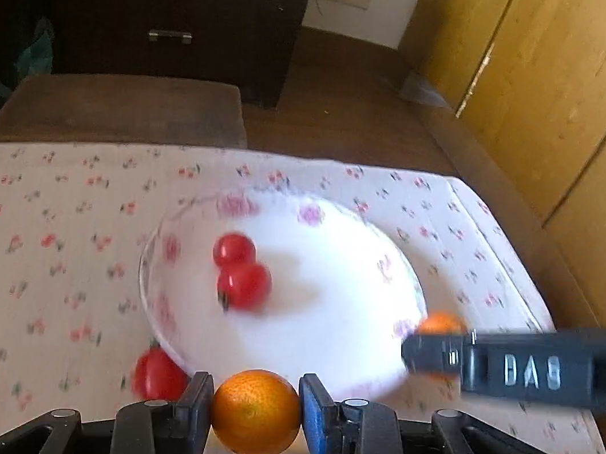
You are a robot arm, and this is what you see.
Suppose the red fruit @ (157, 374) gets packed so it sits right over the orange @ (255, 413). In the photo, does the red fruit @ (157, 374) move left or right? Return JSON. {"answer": "right"}
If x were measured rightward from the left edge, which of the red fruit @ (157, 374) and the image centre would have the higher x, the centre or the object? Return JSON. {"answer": "the centre"}
